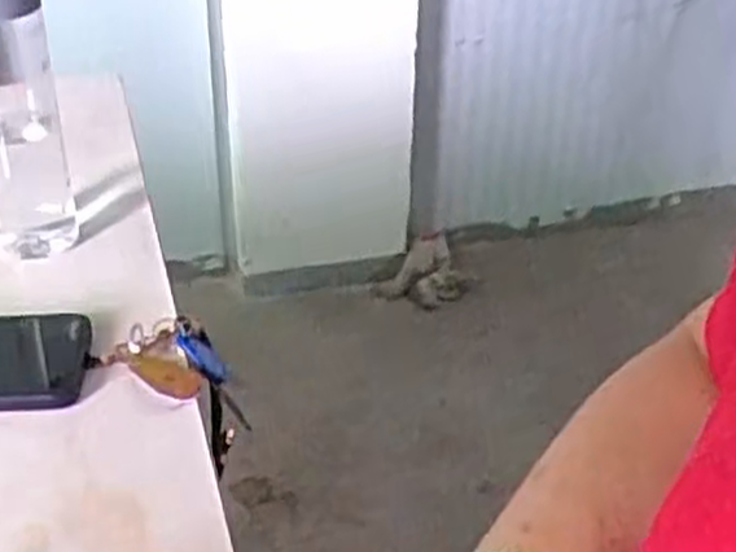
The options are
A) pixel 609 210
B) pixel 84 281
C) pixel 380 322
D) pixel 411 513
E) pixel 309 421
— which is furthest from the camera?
pixel 609 210

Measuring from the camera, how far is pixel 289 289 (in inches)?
70.83

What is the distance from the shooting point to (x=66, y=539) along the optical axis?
450 mm

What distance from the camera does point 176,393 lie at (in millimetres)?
542

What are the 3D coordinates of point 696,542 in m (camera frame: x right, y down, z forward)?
(0.080, 0.065, 0.266)

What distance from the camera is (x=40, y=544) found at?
1.467 feet

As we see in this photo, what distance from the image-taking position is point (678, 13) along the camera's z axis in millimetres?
1908

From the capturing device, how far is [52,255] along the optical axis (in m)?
0.66

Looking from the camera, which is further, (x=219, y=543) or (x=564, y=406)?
(x=564, y=406)

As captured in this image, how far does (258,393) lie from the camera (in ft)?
5.34

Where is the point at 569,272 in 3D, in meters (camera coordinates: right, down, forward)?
(0.351, -0.006, 1.871)

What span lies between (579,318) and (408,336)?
283 mm

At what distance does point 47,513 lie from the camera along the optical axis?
461 millimetres

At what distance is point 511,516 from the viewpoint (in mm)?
367

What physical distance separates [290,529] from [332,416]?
285 millimetres

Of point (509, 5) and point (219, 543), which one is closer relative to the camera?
point (219, 543)

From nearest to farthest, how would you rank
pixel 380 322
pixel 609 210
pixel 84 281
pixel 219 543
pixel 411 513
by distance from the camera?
pixel 219 543
pixel 84 281
pixel 411 513
pixel 380 322
pixel 609 210

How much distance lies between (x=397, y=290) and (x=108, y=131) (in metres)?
1.08

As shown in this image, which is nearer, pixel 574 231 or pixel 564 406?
pixel 564 406

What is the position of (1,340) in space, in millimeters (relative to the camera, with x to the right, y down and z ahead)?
(-203, 36, 558)

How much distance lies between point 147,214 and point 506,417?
1.06 meters

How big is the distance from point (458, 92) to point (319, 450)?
61.8 centimetres

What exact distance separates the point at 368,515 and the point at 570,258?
0.68m
